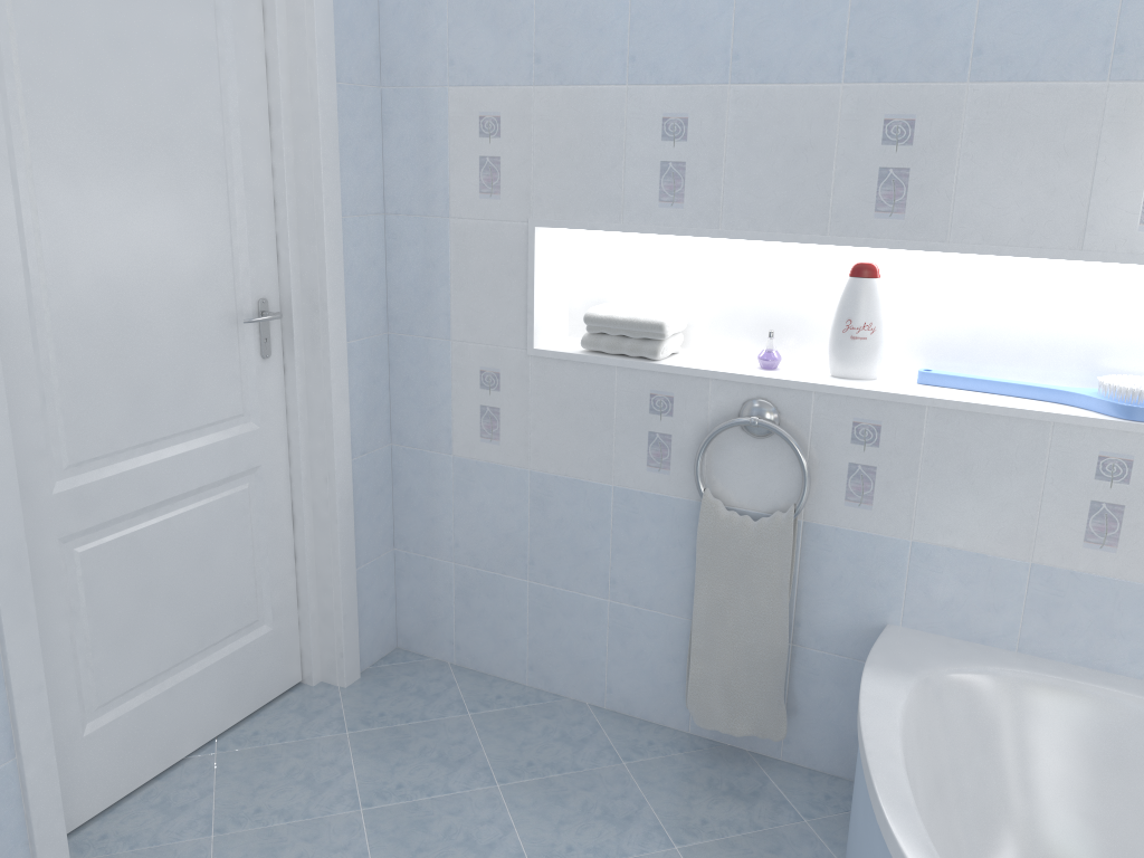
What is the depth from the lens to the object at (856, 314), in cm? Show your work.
Opposite edges: (864, 262), (851, 378)
Physical size parallel to the image plane ≈ 27.5 cm
Apparent size = √((864 − 851)² + (378 − 262)²) = 117 px
Focal length ≈ 990 px
Depth = focal length × physical size / apparent size = 990 × 27.5 / 117 = 232.7 cm
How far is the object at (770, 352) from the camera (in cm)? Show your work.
Opposite edges: (774, 333), (759, 366)
Physical size parallel to the image plane ≈ 8.7 cm
Apparent size = √((774 − 759)² + (366 − 333)²) = 36 px
Depth = focal length × physical size / apparent size = 990 × 8.7 / 36 = 239.2 cm
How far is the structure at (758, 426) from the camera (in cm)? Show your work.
Opposite edges: (748, 400), (797, 518)
Physical size parallel to the image plane ≈ 30.9 cm
Apparent size = √((797 − 748)² + (518 − 400)²) = 128 px
Depth = focal length × physical size / apparent size = 990 × 30.9 / 128 = 239.0 cm
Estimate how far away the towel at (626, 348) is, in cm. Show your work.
Opposite edges: (582, 346), (681, 346)
Physical size parallel to the image plane ≈ 26.1 cm
Apparent size = 681 − 582 = 99 px
Depth = focal length × physical size / apparent size = 990 × 26.1 / 99 = 261.0 cm
